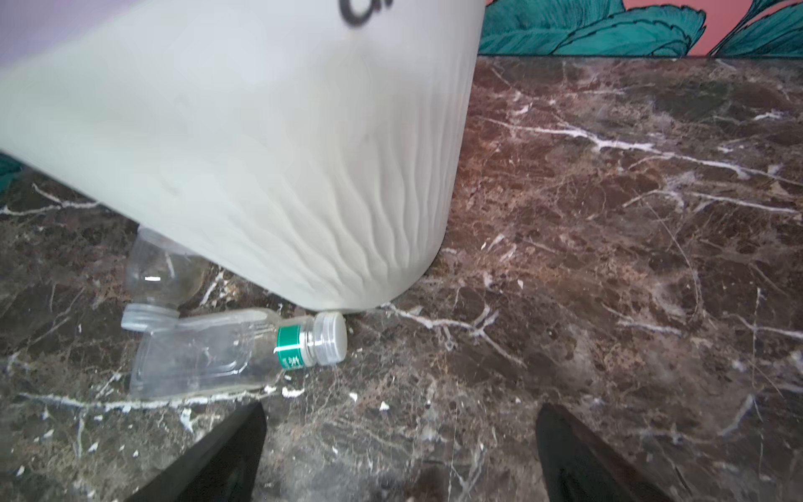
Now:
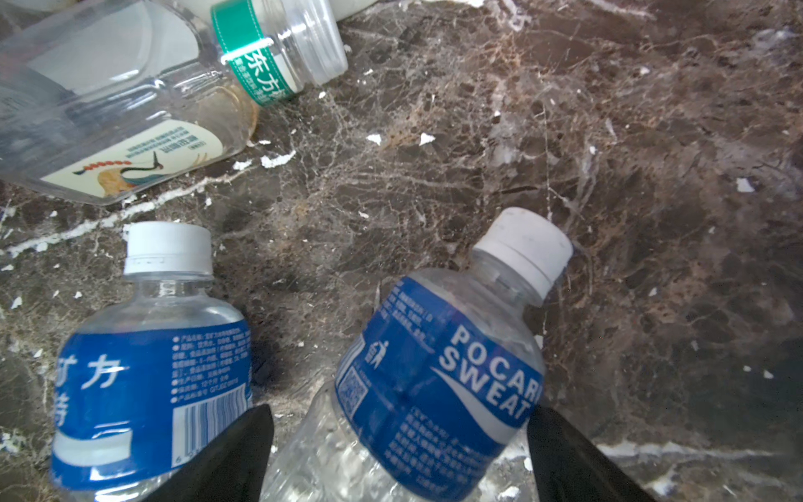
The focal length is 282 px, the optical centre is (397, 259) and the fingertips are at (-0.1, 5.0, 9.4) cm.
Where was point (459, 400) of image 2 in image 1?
out of view
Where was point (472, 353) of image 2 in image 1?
out of view
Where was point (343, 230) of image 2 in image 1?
[319, 457]
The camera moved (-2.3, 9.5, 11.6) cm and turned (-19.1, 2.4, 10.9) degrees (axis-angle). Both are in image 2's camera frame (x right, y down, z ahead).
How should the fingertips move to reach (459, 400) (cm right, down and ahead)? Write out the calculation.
Same point in image 1: out of view, so can't triangulate
Depth ≈ 7.9 cm
Right of the camera ≈ 1.7 cm
Down from the camera ≈ 3.7 cm
From the fingertips = (right, down, depth) − fingertips = (1.7, 3.7, 7.9) − (-0.1, 5.0, 9.4) = (1.8, -1.3, -1.5) cm
Between the fingers? no
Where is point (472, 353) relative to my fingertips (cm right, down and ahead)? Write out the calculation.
Same point in image 1: out of view, so can't triangulate
Depth ≈ 8.1 cm
Right of the camera ≈ 2.1 cm
Down from the camera ≈ 2.5 cm
From the fingertips = (right, down, depth) − fingertips = (2.1, 2.5, 8.1) − (-0.1, 5.0, 9.4) = (2.2, -2.5, -1.3) cm
Between the fingers? no
